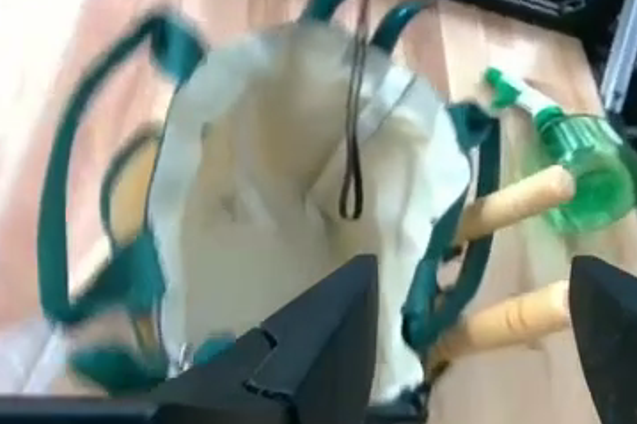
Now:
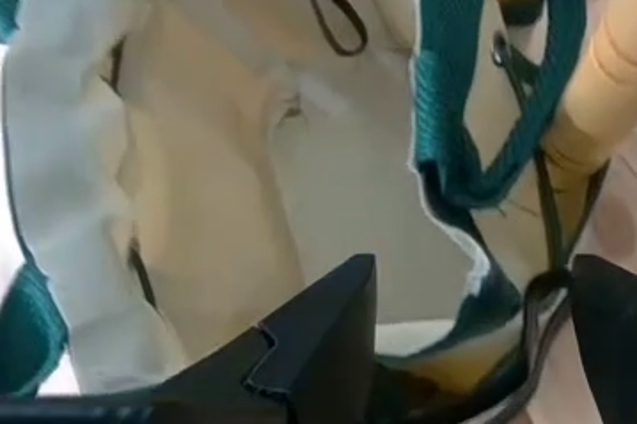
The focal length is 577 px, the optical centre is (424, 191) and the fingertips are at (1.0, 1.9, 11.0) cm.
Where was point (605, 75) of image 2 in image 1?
[507, 325]
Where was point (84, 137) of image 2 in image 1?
[186, 165]
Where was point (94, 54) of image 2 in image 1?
[212, 122]
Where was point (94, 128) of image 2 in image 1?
[190, 161]
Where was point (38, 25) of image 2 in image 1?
[199, 86]
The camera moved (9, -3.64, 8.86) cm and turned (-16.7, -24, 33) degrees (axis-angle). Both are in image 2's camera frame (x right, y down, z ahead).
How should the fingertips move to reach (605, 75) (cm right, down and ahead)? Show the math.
Same point in image 1: (507, 325)
Lens distortion: small
Corrected for the turn = (507, 325) rotated by (16.7, 24, -33) degrees = (795, 14)
Disparity in x = 795 - 605 = 190 px
Pixels from centre = 795 - 424 = 371 px
Depth = (focal length · move right - pixels from centre · move ahead) / disparity = (577 · 9 - 371 · 8.86) / 190 = (5193 - 3287.06) / 190 = 1905.94 / 190 = 10.0 cm
Right of the camera = (x - centre x) · depth / focal length = (605 - 424) · 10.0 / 577 = 3.1 cm
Down from the camera = (y - centre y) · depth / focal length = (75 - 191) · 10.0 / 577 = -2.0 cm
Offset = (right, down, depth) - fingertips = (3.1, -2.0, 10.0) - (1.0, 1.9, 11.0) = (2.1, -3.9, -1.0) cm
Between the fingers? no
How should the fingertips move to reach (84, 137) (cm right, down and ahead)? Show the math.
Same point in image 1: (186, 165)
Lens distortion: small
Corrected for the turn = (186, 165) rotated by (16.7, 24, -33) degrees = (402, 69)
Disparity in x = 402 - 84 = 318 px
Pixels from centre = 402 - 424 = -22 px
Depth = (focal length · move right - pixels from centre · move ahead) / disparity = (577 · 9 - (-22) · 8.86) / 318 = (5193 - (-194.92)) / 318 = 5387.92 / 318 = 16.9 cm
Right of the camera = (x - centre x) · depth / focal length = (84 - 424) · 16.9 / 577 = -10.0 cm
Down from the camera = (y - centre y) · depth / focal length = (137 - 191) · 16.9 / 577 = -1.6 cm
Offset = (right, down, depth) - fingertips = (-10.0, -1.6, 16.9) - (1.0, 1.9, 11.0) = (-11.0, -3.5, 5.9) cm
Between the fingers? no
